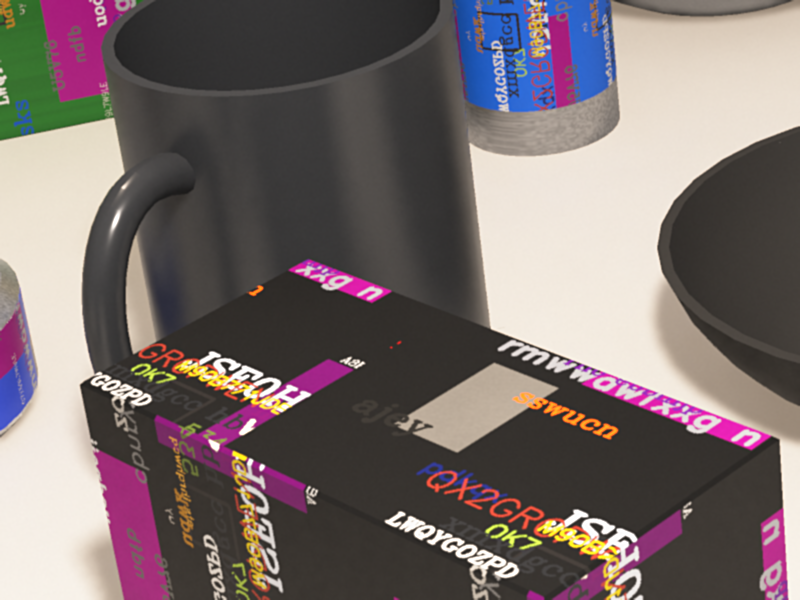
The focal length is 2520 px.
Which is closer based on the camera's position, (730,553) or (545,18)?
(730,553)

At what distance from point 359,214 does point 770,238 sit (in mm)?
133

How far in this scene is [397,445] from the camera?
1.567 feet

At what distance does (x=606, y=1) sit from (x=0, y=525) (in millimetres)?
259

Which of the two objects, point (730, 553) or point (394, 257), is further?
point (394, 257)

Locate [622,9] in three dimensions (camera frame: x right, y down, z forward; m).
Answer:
(0.076, -0.099, 0.862)

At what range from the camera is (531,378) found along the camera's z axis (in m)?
0.494

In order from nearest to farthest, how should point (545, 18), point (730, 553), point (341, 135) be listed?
1. point (730, 553)
2. point (341, 135)
3. point (545, 18)

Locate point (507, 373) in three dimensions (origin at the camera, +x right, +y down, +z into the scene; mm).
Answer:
(21, 14, 496)

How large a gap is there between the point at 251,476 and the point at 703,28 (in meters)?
0.401

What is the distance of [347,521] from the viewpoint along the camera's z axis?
46.2 centimetres

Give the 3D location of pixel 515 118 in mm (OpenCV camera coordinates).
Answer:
(35, -55, 763)

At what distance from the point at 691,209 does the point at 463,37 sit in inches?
5.57

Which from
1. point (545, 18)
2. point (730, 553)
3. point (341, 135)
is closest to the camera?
point (730, 553)

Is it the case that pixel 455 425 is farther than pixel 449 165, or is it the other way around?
pixel 449 165

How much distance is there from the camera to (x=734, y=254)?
0.651 meters

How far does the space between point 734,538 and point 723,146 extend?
12.23 inches

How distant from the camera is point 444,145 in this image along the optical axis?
593 mm

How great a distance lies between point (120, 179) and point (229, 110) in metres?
0.029

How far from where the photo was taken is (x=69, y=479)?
0.634m

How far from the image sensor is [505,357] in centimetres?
50.2

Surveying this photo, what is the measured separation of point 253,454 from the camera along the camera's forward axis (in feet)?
1.578

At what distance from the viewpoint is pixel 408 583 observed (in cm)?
45.6
